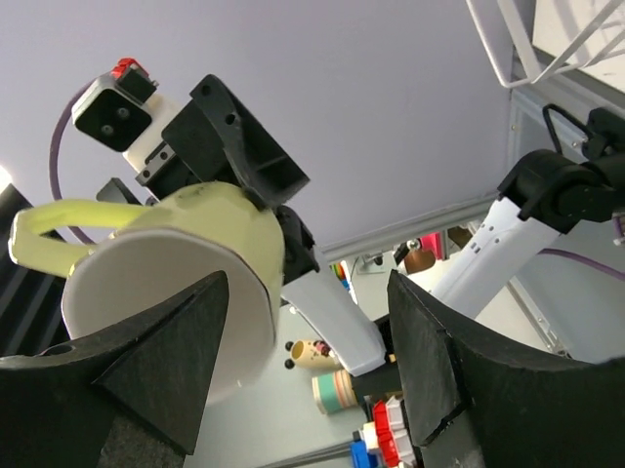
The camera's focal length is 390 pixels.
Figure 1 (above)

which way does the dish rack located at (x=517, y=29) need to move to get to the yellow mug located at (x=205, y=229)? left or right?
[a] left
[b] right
a
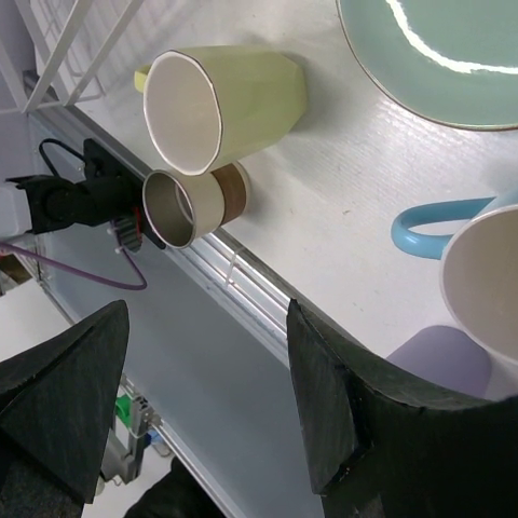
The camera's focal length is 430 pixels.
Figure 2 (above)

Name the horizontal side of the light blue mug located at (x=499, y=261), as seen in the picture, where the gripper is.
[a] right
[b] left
b
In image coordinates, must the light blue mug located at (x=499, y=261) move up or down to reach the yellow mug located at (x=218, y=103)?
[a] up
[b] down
a
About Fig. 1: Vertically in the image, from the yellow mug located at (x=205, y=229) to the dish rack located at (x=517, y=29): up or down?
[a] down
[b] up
b
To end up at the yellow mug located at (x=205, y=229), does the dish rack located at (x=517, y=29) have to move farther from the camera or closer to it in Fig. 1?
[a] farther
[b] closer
b
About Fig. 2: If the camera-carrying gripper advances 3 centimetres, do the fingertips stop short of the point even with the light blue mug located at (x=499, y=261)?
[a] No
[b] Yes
b
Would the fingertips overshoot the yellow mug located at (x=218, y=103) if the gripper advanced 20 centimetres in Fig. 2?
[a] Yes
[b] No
a
